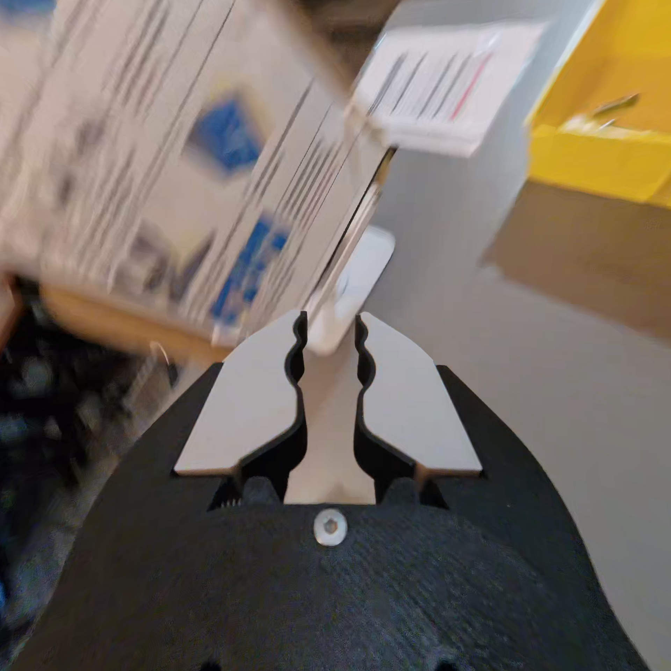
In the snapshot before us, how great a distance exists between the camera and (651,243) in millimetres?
324

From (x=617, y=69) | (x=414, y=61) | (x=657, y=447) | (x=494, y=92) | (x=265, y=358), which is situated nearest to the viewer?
(x=265, y=358)

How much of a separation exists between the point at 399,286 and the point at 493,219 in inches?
6.23

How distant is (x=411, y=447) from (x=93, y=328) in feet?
0.974

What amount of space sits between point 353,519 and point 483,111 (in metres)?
0.591

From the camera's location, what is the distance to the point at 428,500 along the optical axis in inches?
2.59

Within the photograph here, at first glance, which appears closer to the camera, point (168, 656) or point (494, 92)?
point (168, 656)

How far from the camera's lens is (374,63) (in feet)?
1.814

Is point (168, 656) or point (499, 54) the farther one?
point (499, 54)

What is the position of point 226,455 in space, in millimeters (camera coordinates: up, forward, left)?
(-28, 66, 26)

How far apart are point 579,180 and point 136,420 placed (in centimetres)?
223.8

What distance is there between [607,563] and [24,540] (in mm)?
3152

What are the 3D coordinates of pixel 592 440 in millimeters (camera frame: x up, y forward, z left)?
(-117, 314, -287)

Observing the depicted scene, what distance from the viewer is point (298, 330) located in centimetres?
11.9

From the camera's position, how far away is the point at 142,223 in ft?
0.781

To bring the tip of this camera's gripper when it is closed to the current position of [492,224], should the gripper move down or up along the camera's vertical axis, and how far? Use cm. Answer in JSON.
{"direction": "up", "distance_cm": 15.0}

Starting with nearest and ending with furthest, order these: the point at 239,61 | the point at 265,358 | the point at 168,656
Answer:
the point at 168,656 → the point at 265,358 → the point at 239,61

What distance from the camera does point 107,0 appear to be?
0.196 meters

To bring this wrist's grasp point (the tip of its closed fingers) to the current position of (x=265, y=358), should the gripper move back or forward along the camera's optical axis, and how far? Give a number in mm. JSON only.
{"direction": "back", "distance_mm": 47}

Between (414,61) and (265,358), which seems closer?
(265,358)

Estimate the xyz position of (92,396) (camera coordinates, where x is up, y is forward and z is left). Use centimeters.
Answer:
(-42.5, 196.2, 169.1)

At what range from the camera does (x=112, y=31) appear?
0.201m

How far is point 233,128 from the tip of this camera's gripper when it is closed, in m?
0.218

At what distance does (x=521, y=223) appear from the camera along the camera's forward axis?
0.386 metres

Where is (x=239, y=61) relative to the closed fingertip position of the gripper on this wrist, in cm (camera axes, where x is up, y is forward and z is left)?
(21.9, 9.1, 7.8)

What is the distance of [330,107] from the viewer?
280 millimetres

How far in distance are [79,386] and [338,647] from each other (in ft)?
8.355
